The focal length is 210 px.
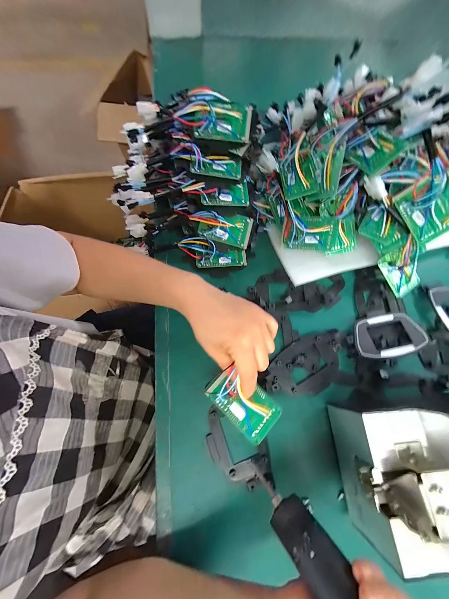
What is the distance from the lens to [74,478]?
23.5 centimetres

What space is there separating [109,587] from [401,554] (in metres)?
0.270

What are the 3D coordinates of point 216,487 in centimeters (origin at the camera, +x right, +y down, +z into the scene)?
(-1.0, 22.4, 25.5)

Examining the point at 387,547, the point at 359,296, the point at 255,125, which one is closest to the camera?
the point at 387,547

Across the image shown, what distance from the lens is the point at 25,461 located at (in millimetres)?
185

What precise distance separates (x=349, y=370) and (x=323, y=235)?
0.659 feet

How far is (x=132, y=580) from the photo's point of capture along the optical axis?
0.675ft

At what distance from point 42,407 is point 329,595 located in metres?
0.274

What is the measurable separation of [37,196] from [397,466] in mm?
1258

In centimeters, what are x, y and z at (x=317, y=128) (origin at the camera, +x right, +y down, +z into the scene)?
(14.4, -26.5, 33.2)

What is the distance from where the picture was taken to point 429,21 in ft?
2.129

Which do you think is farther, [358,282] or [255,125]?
[358,282]

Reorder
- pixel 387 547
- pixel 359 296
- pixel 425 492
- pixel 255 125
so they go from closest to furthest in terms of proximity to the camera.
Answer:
1. pixel 425 492
2. pixel 387 547
3. pixel 255 125
4. pixel 359 296

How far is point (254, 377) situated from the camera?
0.729 ft

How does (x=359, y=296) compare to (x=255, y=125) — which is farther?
(x=359, y=296)

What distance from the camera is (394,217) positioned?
12.27 inches

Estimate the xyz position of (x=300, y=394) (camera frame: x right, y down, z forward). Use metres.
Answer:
(0.101, 0.127, 0.287)

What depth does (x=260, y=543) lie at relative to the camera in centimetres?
23.6

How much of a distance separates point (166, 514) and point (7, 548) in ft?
0.454

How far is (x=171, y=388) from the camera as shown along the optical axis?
0.956 ft

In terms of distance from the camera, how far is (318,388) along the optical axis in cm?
29.2

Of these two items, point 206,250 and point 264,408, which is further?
point 206,250

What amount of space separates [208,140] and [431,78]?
28.1 cm
